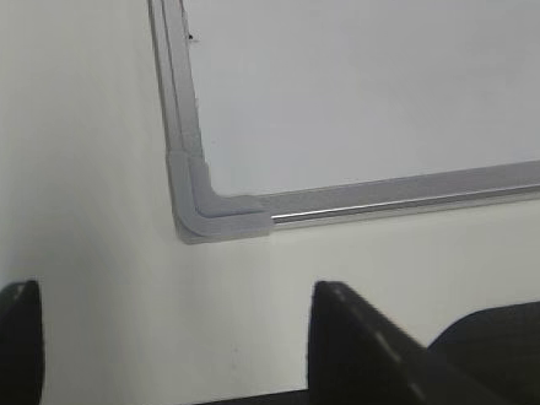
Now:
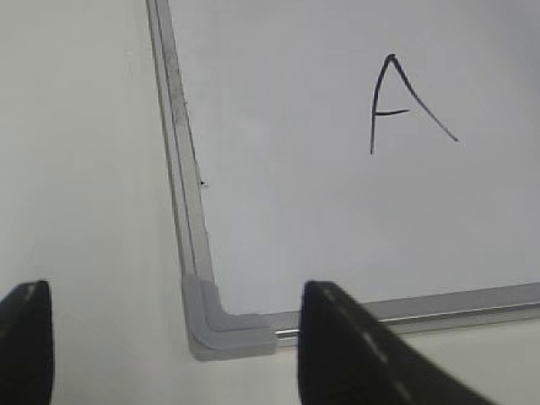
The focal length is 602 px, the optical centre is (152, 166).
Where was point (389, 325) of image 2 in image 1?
[396, 207]
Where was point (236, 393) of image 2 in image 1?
[226, 280]
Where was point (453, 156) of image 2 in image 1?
[488, 1]
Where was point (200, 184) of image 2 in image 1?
[188, 39]
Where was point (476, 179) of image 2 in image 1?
[512, 31]
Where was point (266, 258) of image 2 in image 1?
[264, 130]
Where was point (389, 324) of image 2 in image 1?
[396, 205]
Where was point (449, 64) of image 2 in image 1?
out of view
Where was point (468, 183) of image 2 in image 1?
[502, 36]
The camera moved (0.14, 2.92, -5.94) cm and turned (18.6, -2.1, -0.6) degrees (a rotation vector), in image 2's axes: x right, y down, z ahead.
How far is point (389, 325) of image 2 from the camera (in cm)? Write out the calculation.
In image 1: (396, 207)
Lens distortion: small
Without the rotation = (396, 207) rotated by (-18.6, 2.1, 0.6) degrees = (442, 421)
Disparity in y = 421 - 325 = 96 px
Pixels from centre = 421 - 166 = 255 px
Depth = (focal length * move down - pixels from centre * move ahead) / disparity = (602 * 2.92 - 255 * (-5.94)) / 96 = (1757.84 - (-1514.7)) / 96 = 3272.54 / 96 = 34.1 cm
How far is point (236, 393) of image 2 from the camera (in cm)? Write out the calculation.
In image 1: (226, 280)
Lens distortion: small
Without the rotation = (226, 280) rotated by (-18.6, 2.1, 0.6) degrees = (257, 507)
Disparity in y = 507 - 393 = 114 px
Pixels from centre = 507 - 166 = 341 px
Depth = (focal length * move down - pixels from centre * move ahead) / disparity = (602 * 2.92 - 341 * (-5.94)) / 114 = (1757.84 - (-2025.54)) / 114 = 3783.38 / 114 = 33.2 cm
